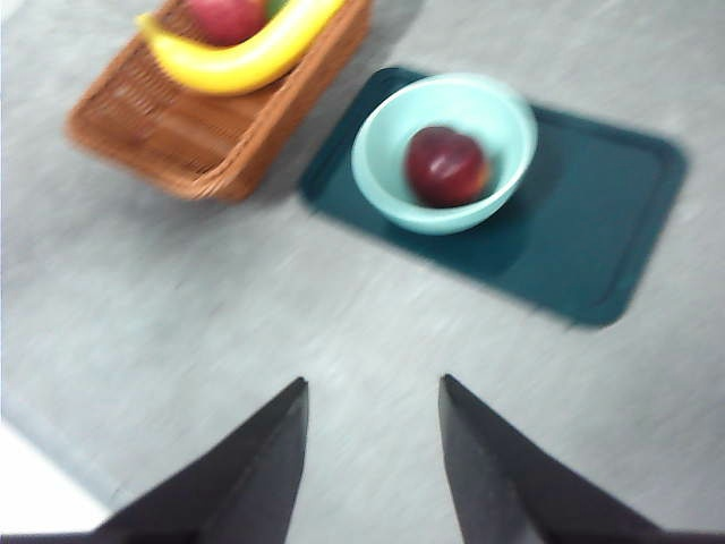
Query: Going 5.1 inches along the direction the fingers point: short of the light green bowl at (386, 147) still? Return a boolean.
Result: true
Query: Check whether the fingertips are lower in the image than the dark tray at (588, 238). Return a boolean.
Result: True.
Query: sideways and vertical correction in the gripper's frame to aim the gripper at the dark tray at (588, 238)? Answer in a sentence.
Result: In the gripper's own frame, pointing the fingers straight at the dark tray at (588, 238) calls for a shift of 6.0 inches right and 1.5 inches down.
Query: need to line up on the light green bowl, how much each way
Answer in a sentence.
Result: In the wrist camera view, aligning the jaws with the light green bowl takes a move of 0.5 inches right and 0.7 inches up.
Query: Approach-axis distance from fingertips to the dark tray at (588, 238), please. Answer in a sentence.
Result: Only counting the approach direction, the dark tray is forward of the fingertip plane by 9.4 inches.
